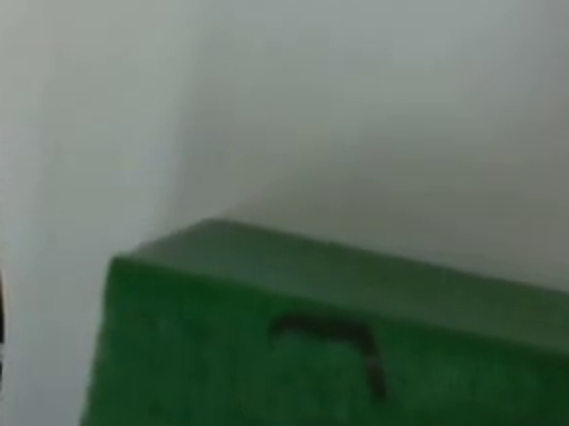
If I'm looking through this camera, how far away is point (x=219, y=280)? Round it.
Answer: 9 cm
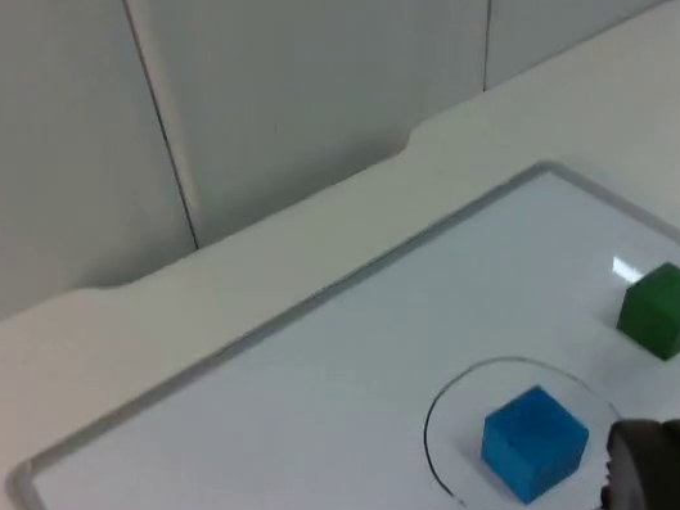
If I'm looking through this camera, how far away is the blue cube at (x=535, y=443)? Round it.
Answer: 51 cm
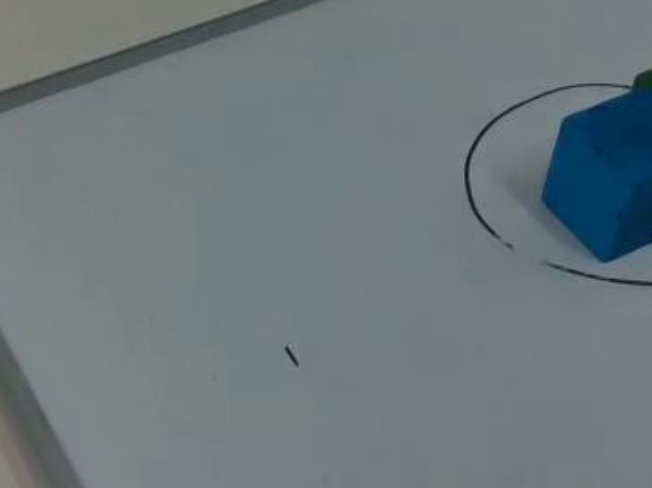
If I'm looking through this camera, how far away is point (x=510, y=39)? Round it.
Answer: 65 cm
